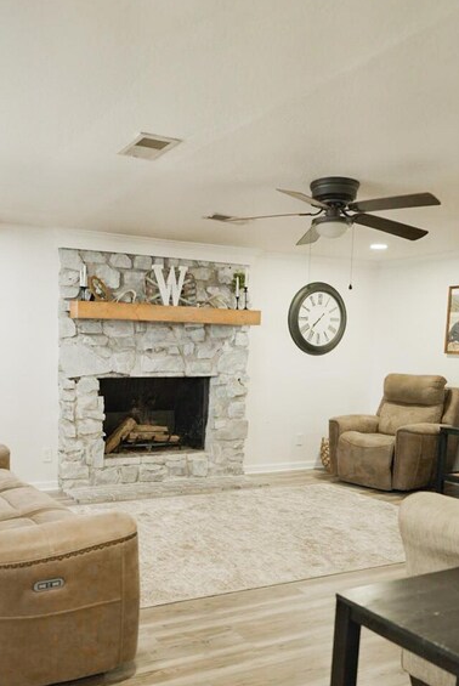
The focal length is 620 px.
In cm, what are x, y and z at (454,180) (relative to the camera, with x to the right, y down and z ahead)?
(136, -96, 414)

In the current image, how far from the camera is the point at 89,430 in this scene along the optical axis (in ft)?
18.4

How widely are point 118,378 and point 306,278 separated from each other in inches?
94.4

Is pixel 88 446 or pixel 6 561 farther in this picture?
pixel 88 446

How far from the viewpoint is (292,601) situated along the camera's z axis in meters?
3.12

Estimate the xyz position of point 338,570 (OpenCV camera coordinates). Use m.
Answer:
(0.65, 1.35, 3.62)

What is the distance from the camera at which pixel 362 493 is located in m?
5.90

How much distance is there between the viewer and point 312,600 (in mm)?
3149

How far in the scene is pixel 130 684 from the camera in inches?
88.0

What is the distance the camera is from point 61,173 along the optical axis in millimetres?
3925

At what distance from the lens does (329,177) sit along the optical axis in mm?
4020

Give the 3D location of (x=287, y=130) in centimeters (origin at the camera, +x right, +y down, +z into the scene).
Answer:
(27, -100, 323)

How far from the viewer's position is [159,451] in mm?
6215

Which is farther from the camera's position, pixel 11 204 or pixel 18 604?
pixel 11 204

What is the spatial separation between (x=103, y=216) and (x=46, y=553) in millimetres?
3465

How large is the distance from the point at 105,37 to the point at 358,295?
5.57m

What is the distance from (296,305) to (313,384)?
1.09m

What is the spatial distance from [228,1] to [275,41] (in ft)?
0.99

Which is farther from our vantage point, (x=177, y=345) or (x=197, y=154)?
(x=177, y=345)

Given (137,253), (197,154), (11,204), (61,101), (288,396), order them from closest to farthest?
1. (61,101)
2. (197,154)
3. (11,204)
4. (137,253)
5. (288,396)

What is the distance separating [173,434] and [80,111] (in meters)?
4.10

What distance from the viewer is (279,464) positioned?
696 centimetres

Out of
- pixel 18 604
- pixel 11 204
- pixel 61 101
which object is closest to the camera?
pixel 18 604
